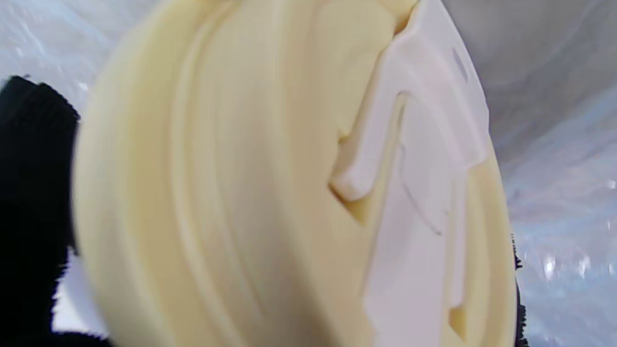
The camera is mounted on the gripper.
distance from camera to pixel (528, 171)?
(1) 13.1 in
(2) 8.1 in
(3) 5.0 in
3
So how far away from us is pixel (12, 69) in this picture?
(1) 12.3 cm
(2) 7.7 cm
1
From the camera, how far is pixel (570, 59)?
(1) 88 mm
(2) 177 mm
1
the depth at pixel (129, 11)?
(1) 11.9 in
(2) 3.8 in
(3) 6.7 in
2
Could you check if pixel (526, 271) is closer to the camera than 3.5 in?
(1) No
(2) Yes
1
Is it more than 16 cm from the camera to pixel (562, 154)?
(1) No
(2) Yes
1
